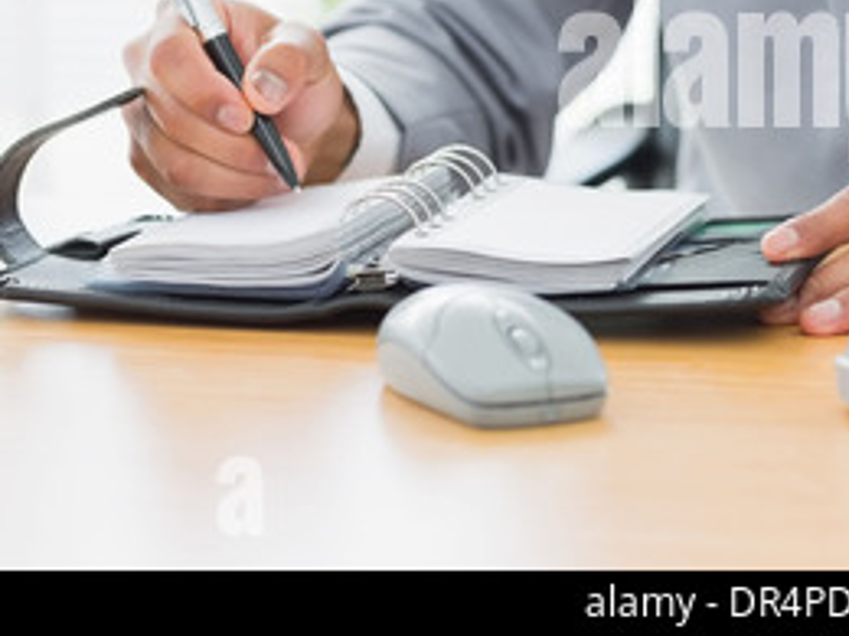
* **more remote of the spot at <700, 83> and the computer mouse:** The spot at <700, 83>
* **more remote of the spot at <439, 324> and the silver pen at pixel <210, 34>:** The silver pen at pixel <210, 34>
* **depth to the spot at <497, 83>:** 1.57 m
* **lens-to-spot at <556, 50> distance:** 1.61 m
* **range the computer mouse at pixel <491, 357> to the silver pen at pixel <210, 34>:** 0.36 m
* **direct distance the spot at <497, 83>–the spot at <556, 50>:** 0.05 m
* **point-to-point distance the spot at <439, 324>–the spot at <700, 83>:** 0.59 m
